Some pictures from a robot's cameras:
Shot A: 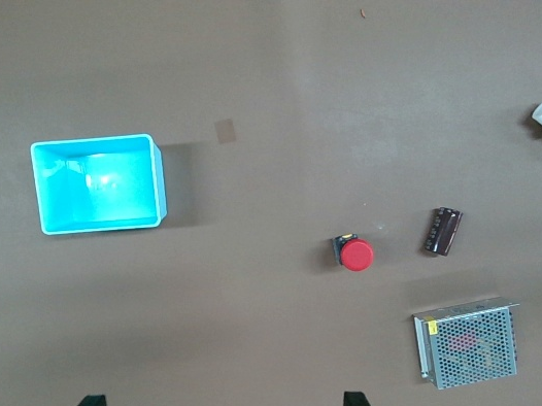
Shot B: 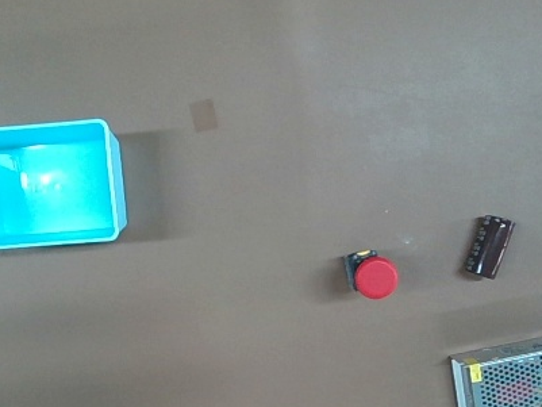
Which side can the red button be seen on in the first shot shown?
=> Right
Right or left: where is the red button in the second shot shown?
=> Right
